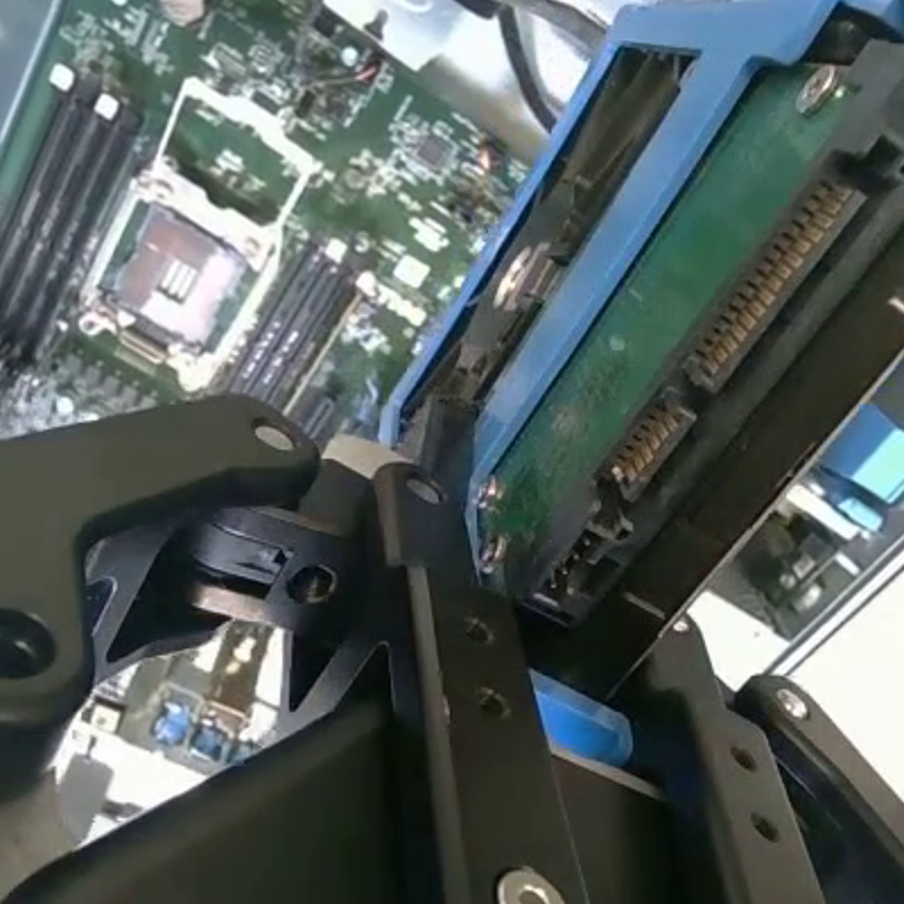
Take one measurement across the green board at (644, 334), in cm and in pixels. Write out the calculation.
True size ≈ 6.0 cm
Edges: (507, 539), (796, 110)
Size in pixels = sqrt((796 - 507)^2 + (539 - 110)^2) = 517 px
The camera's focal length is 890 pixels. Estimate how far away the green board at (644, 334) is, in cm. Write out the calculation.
Distance = focal length * true size / size in pixels = 890 * 6.0 / 517 = 10.3 cm
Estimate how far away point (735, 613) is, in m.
0.38
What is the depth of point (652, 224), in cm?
11.3
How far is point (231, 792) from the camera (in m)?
0.07
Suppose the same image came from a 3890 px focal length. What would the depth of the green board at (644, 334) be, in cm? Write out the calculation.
Distance = focal length * true size / size in pixels = 3890 * 6.0 / 517 = 45.1 cm
